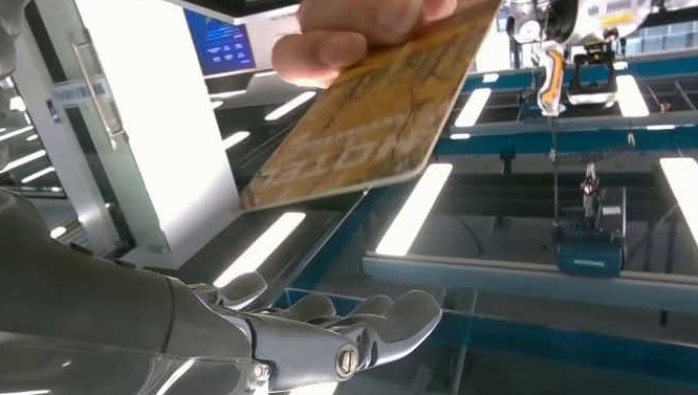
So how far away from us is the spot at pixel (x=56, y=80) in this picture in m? 2.98 meters.
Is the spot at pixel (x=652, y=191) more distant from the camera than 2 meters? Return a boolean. True
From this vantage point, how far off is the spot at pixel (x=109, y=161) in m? 3.16 meters.
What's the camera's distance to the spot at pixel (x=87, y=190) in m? 3.32 meters.
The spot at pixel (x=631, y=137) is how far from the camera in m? 3.45 meters.
